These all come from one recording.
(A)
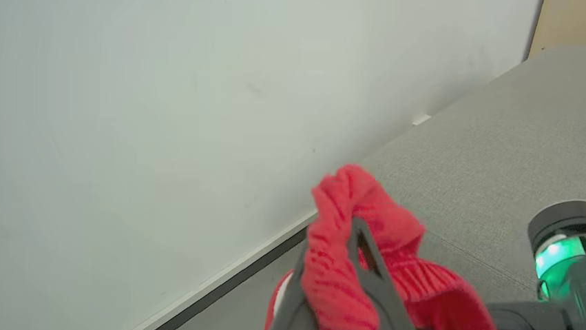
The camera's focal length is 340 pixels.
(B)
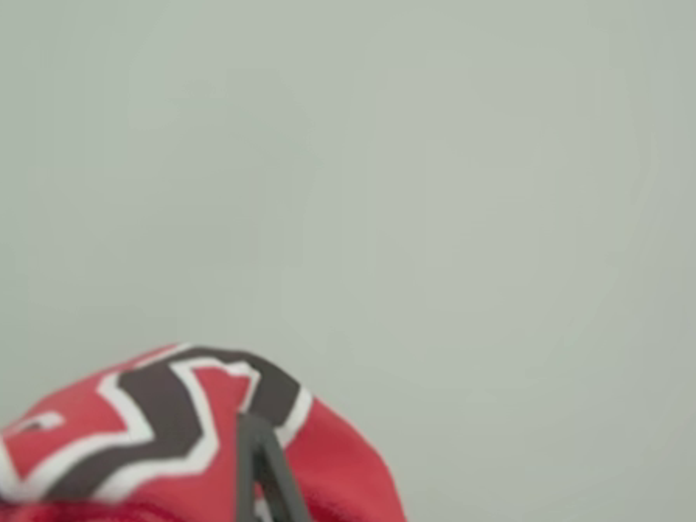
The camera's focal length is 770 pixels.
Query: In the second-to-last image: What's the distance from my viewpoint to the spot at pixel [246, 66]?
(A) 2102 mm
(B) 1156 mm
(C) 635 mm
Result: (C)
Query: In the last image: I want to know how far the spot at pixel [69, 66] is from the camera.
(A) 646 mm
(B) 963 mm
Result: (A)
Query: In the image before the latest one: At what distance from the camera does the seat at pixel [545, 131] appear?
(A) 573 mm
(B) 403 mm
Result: (A)
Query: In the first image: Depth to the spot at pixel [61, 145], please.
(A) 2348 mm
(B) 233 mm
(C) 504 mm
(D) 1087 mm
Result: (C)
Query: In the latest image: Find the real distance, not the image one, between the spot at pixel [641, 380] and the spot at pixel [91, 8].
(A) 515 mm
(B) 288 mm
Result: (A)
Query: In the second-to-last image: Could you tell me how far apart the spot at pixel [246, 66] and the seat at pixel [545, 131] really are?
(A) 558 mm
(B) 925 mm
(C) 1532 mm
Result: (A)
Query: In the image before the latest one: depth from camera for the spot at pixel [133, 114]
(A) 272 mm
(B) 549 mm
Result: (B)
